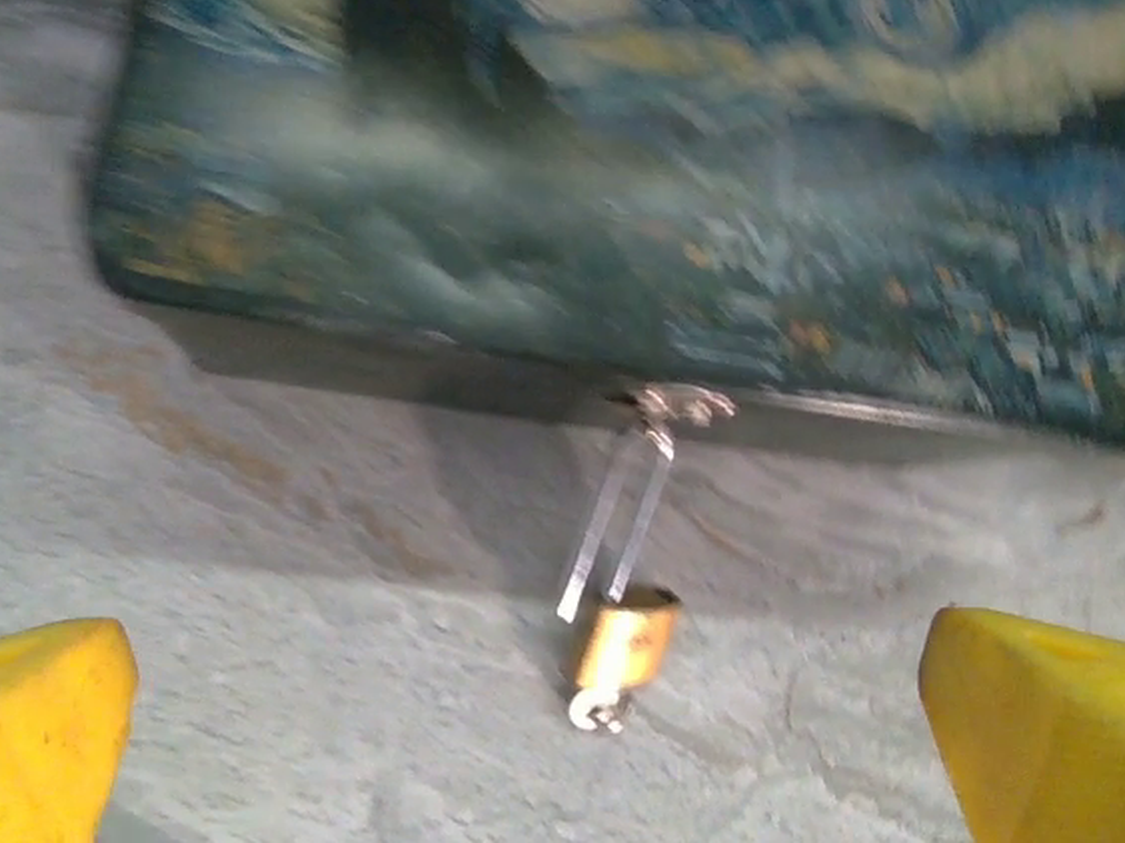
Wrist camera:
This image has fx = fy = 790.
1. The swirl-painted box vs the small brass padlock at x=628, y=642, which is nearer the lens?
the swirl-painted box
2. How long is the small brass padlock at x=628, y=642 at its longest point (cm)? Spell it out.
four centimetres
